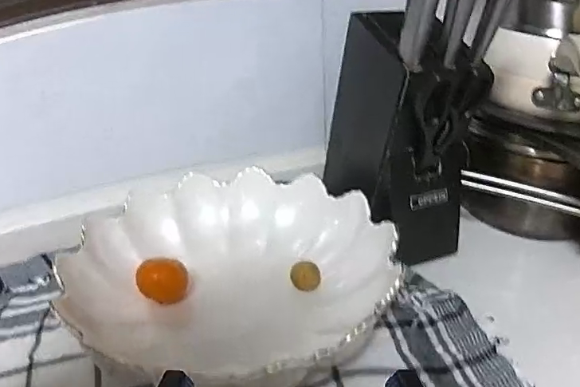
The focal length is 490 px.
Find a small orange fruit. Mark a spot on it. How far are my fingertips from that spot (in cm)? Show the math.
Where the fingertips would meet: pixel (293, 384), depth ≈ 12.9 cm
Small orange fruit: pixel (163, 280), depth ≈ 40.8 cm
Forward = object depth - fingertip depth = 40.8 - 12.9 = 27.9 cm
Right of the fingertips ≈ -10.8 cm
Down from the fingertips ≈ -1.0 cm
Straight-line distance = √(forward² + right² + down²) = √(27.9² + (-10.8)² + (-1.0)²) = 29.9 cm
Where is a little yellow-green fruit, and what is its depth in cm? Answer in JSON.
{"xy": [305, 275], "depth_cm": 42.5}
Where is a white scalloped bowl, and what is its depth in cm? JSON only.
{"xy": [115, 306], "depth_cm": 40.8}
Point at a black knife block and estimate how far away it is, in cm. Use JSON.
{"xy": [398, 155], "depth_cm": 42.1}
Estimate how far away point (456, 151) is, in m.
0.436
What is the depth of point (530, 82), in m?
0.435
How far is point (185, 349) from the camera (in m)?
0.378
